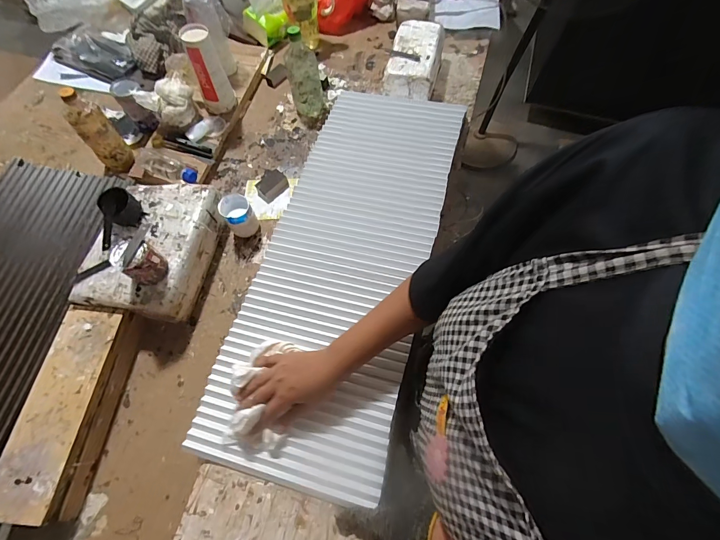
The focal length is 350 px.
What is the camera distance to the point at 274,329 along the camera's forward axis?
0.57 metres

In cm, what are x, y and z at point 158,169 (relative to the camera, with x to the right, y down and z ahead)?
(-43.1, -21.5, 74.2)

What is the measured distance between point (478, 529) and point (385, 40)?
109.5 centimetres

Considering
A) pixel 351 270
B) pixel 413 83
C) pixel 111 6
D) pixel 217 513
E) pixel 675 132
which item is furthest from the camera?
pixel 111 6

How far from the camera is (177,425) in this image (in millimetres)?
604

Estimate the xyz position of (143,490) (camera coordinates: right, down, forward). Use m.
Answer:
(-0.349, 0.355, 0.558)

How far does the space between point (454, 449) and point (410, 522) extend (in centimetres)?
16.0

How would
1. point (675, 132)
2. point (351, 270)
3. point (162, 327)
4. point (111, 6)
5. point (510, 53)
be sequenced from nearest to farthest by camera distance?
point (675, 132), point (351, 270), point (162, 327), point (111, 6), point (510, 53)

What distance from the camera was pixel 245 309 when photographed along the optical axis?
1.911ft

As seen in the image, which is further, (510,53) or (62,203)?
(510,53)

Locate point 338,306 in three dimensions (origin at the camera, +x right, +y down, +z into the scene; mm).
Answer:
(-36, 60, 576)

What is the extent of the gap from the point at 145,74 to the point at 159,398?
0.83 metres

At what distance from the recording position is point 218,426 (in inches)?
20.08

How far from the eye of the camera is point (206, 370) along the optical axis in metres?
0.64

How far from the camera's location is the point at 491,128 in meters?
1.59

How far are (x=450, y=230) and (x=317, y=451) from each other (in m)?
1.17

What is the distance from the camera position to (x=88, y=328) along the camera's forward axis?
60.5 cm

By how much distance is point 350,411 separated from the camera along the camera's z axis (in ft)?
1.65

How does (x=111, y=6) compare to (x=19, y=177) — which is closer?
(x=19, y=177)

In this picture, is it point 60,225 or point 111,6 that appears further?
point 111,6

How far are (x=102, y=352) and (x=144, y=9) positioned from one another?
904 millimetres

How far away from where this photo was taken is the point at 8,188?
0.71 meters

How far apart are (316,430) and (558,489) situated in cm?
35.7
